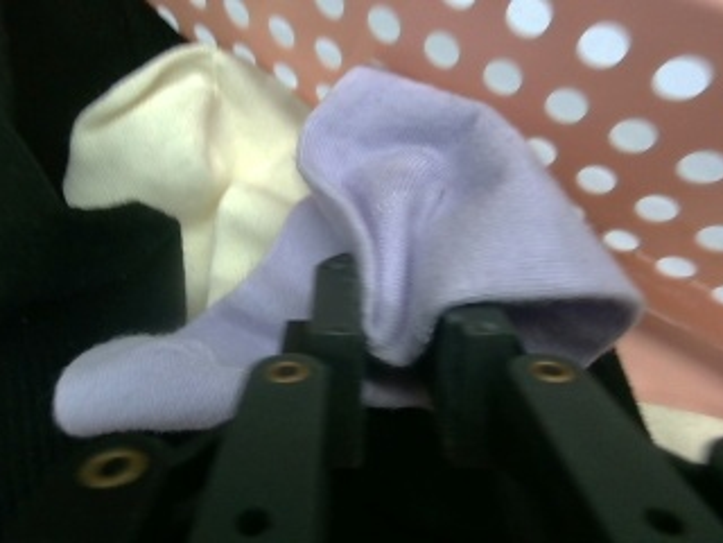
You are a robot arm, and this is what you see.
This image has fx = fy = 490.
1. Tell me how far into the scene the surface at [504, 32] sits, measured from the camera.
It's roughly 0.100 m from the lens.
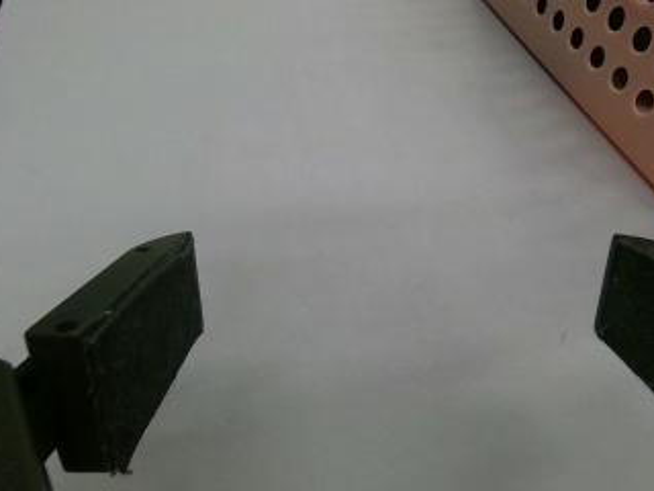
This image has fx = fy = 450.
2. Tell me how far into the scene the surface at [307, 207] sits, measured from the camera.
It's roughly 0.173 m from the lens.
